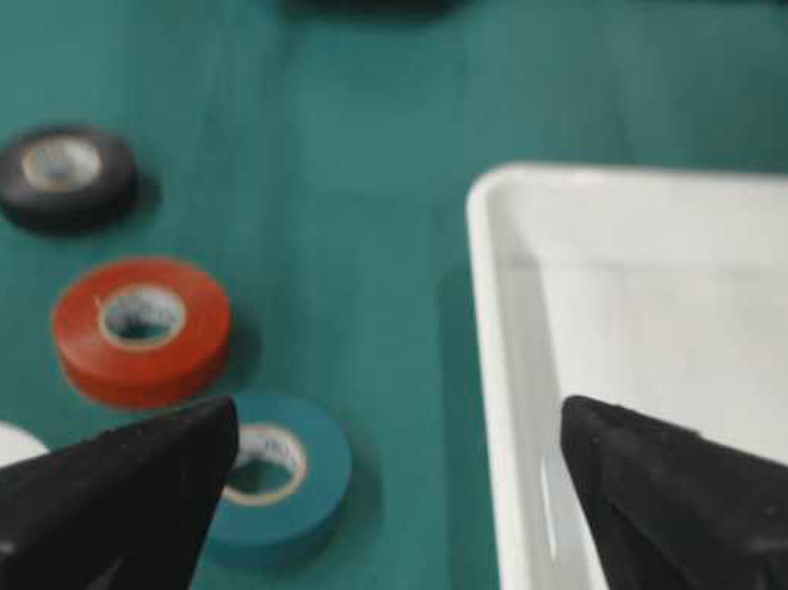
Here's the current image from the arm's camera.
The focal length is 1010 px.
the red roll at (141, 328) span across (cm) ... 7.0
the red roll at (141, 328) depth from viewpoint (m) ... 0.444
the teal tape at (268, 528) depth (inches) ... 14.1
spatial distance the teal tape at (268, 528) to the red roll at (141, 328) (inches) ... 5.2
